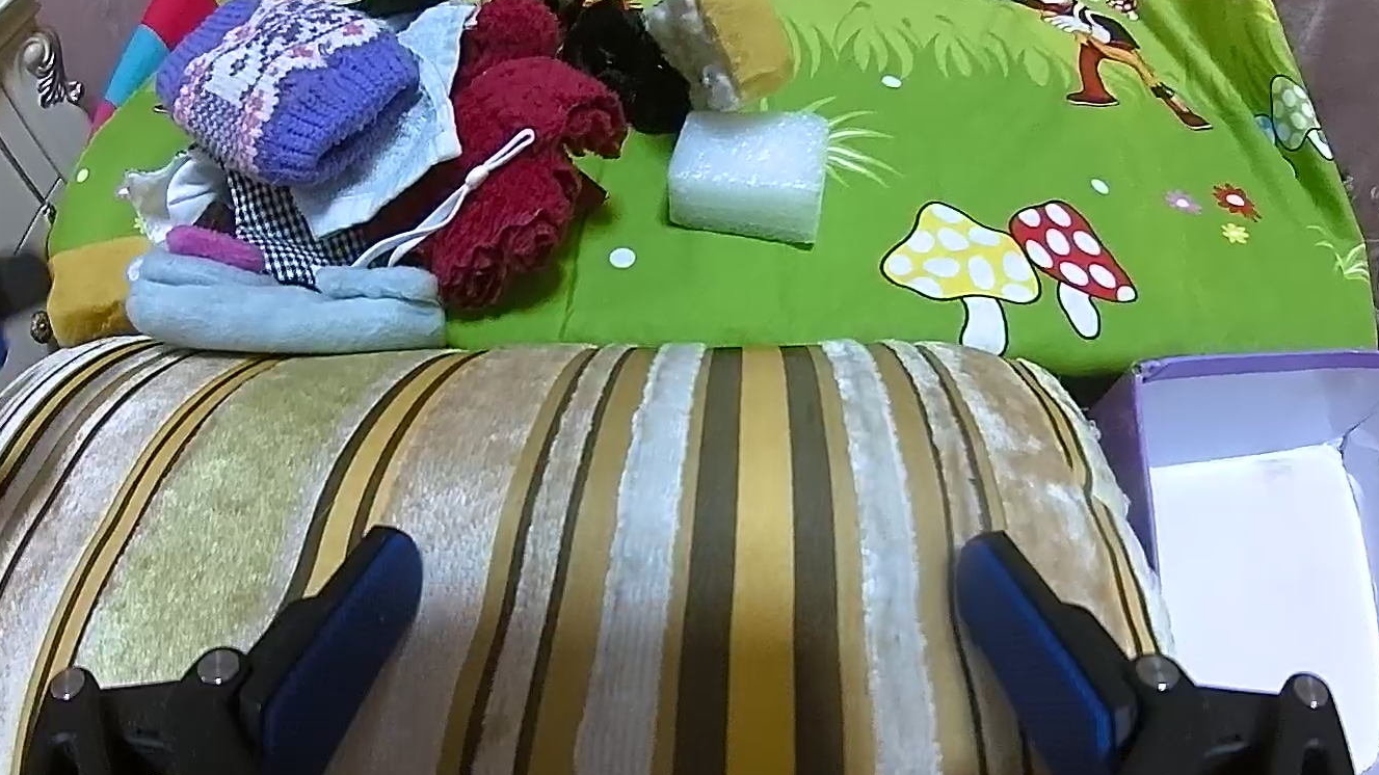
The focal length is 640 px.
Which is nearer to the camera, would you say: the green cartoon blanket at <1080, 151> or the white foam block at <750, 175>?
white foam block
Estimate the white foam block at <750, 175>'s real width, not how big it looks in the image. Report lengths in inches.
2.2
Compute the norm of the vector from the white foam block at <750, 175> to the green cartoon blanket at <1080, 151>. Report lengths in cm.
18.7
